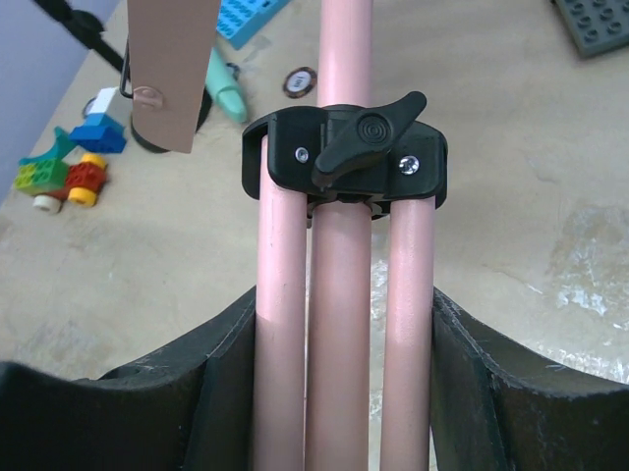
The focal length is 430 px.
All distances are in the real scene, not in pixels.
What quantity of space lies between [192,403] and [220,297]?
0.336 metres

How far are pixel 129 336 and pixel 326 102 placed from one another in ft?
1.243

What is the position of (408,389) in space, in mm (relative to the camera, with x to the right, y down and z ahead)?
(25, 41, 112)

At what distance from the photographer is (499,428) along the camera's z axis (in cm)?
6.7

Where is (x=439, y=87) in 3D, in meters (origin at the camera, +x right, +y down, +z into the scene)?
(0.114, -0.134, 0.379)

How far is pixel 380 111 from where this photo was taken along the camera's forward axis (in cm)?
10.7

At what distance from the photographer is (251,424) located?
107mm

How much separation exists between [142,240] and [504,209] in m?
0.371

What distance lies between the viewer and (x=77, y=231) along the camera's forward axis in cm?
53.7

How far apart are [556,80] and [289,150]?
315 millimetres

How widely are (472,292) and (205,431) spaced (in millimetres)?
260

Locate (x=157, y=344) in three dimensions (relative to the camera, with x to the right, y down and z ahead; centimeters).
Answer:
(-14.7, 10.3, 41.3)

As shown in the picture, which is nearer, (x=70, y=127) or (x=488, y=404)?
(x=488, y=404)

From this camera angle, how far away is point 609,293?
0.258 m

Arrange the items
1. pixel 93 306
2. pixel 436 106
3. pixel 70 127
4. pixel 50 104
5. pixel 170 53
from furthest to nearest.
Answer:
1. pixel 50 104
2. pixel 70 127
3. pixel 93 306
4. pixel 436 106
5. pixel 170 53

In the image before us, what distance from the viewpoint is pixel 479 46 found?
377 millimetres

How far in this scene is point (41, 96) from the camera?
2.332 feet

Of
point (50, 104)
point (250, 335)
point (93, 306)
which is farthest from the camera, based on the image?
point (50, 104)

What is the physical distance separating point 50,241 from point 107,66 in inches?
11.08

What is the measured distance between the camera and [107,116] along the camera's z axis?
0.553m

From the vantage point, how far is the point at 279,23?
0.518m

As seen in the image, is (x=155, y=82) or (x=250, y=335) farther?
(x=155, y=82)

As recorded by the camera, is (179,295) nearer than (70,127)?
Yes
